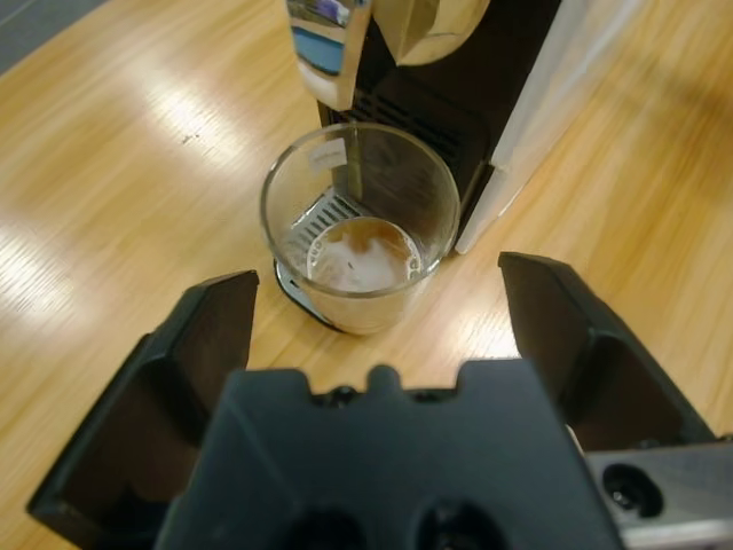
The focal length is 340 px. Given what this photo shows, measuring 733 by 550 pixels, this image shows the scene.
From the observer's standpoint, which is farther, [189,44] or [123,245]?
[189,44]

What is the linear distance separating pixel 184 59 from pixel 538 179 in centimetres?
30.9

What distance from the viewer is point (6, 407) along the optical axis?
0.647 feet

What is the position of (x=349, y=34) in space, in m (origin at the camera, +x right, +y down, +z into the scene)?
(-0.006, -0.060, 0.077)

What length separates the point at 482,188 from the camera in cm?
15.8

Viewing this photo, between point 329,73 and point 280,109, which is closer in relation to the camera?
point 329,73

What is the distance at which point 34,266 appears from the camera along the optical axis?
226 mm

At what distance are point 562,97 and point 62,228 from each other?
1.024ft

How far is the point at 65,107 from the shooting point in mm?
270

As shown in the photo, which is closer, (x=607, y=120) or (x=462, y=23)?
(x=462, y=23)

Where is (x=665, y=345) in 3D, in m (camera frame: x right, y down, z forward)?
(0.187, 0.031, 0.216)

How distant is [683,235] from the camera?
24.2 cm

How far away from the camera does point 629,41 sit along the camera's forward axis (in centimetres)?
30.6

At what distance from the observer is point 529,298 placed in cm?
10.2

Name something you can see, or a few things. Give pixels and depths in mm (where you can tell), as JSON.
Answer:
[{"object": "coffee", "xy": [361, 256]}, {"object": "spout", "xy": [426, 28], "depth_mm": 85}]

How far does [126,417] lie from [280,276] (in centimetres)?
14.6

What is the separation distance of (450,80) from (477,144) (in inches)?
0.95

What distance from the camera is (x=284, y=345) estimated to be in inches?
8.38
